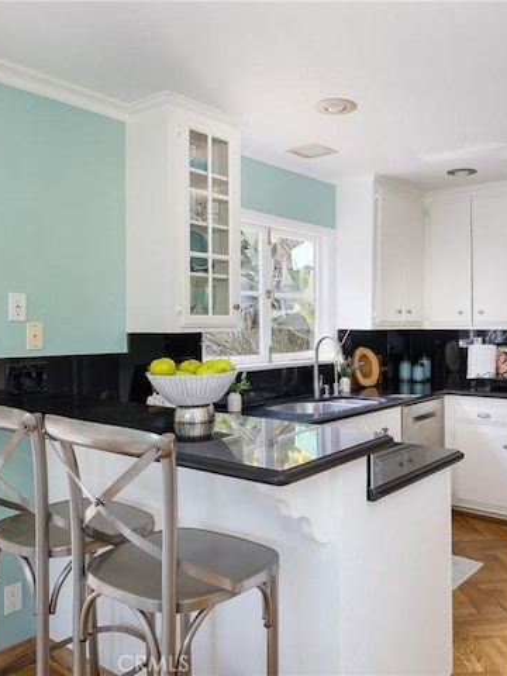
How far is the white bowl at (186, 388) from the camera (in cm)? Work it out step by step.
Edge pixels: (146, 376), (237, 374)
Actual span ≈ 27.9 cm
Span in pixels = √((237 - 146)² + (376 - 374)²) = 91 px
Focal length ≈ 600 px
Depth = focal length · actual span / span in pixels = 600 · 27.9 / 91 = 184.0 cm
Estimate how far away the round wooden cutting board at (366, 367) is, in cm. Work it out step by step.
Edge pixels: (364, 346), (367, 388)
Actual span ≈ 29.9 cm
Span in pixels = √((367 - 364)² + (388 - 346)²) = 42 px
Depth = focal length · actual span / span in pixels = 600 · 29.9 / 42 = 427.1 cm
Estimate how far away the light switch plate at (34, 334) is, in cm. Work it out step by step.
Edge pixels: (34, 321), (34, 350)
Actual span ≈ 11.8 cm
Span in pixels = 350 - 321 = 29 px
Depth = focal length · actual span / span in pixels = 600 · 11.8 / 29 = 244.1 cm
